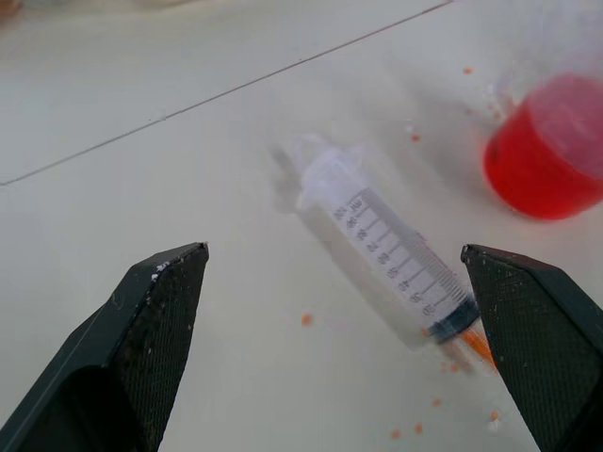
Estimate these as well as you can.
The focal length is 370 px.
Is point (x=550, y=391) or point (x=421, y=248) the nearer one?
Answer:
Point (x=550, y=391), it seems.
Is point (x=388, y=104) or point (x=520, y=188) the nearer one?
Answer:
Point (x=520, y=188), it seems.
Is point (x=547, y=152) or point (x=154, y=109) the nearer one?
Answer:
Point (x=547, y=152), it seems.
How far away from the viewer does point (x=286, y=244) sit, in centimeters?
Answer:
I'd say 24.1cm.
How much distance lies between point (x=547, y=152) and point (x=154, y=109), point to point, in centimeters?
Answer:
It comes to 26.9cm.
